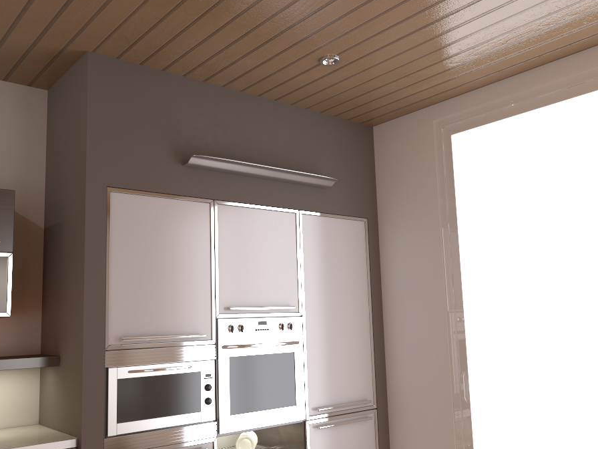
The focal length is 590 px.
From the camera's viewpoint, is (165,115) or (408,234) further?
(408,234)

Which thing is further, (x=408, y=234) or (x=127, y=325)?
(x=408, y=234)

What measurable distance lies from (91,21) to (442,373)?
2.67 metres

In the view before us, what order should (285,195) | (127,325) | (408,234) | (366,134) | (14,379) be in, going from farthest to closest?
1. (366,134)
2. (408,234)
3. (285,195)
4. (14,379)
5. (127,325)

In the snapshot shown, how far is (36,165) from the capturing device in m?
3.19

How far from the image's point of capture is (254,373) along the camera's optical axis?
10.5ft

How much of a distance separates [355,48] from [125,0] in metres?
1.11

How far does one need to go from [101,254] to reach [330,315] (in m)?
1.48

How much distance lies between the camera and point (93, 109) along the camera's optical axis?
2.81m

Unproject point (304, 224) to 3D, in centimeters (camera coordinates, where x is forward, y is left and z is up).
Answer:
(359, -3, 0)

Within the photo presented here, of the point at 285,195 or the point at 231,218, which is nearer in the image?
the point at 231,218

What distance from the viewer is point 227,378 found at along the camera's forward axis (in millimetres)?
3070

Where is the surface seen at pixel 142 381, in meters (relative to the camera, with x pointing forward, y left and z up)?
(2.77, 0.74, -0.74)

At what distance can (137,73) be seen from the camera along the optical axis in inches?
118

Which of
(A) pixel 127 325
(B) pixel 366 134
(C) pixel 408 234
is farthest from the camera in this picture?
(B) pixel 366 134

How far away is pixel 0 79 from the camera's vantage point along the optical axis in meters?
3.13

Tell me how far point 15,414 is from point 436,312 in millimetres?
2394

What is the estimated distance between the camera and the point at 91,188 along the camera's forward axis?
2.75 metres

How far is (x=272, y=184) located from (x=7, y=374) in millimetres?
1723

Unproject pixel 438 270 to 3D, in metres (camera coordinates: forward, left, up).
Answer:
(3.61, -0.85, -0.28)

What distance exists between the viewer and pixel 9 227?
9.04 ft

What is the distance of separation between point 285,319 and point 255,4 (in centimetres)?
171

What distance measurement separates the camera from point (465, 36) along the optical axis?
112 inches
